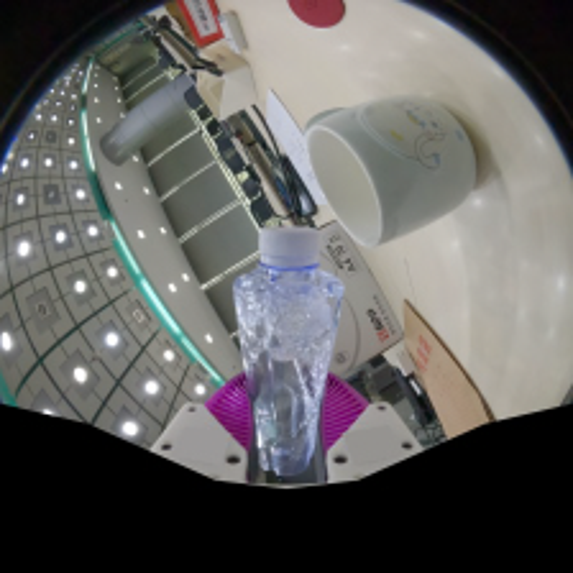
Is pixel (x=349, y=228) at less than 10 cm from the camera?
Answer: no
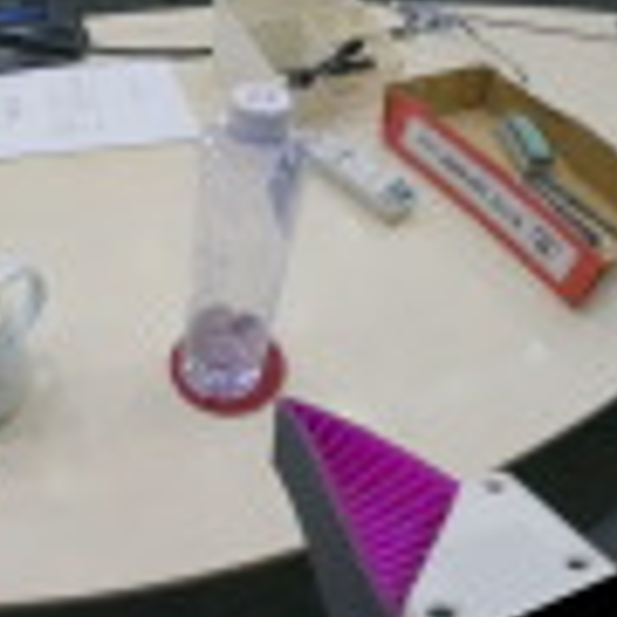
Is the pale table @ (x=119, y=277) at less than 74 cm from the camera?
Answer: yes
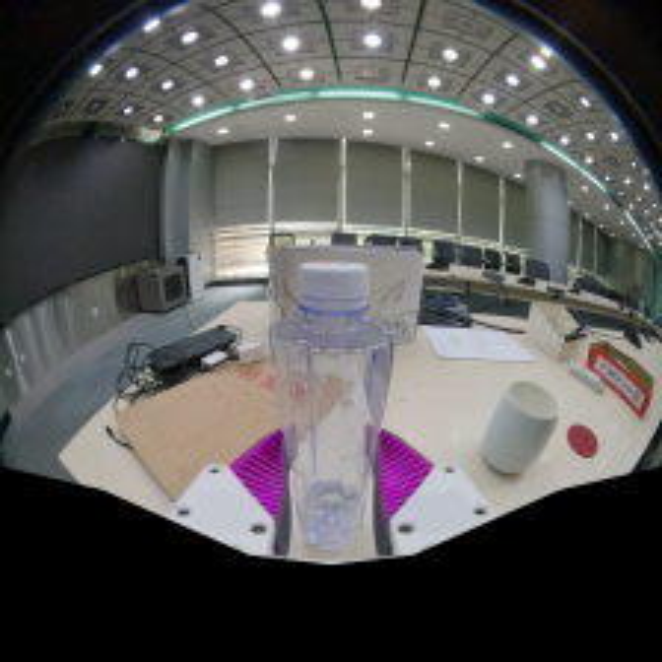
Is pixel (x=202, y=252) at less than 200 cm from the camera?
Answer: no
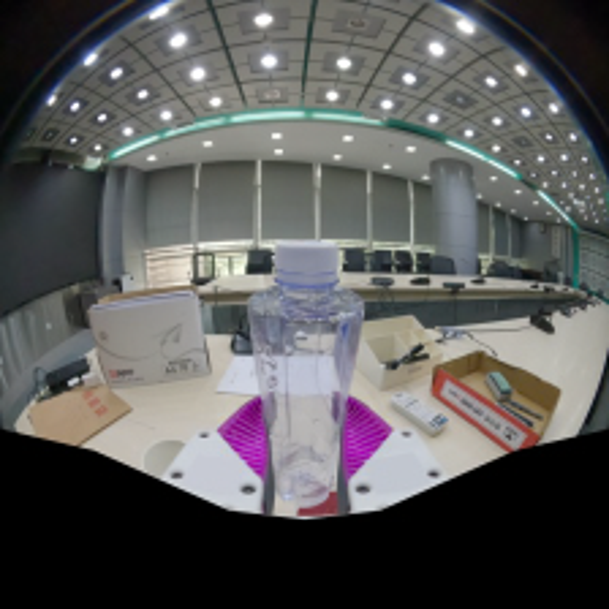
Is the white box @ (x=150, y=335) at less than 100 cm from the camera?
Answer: yes
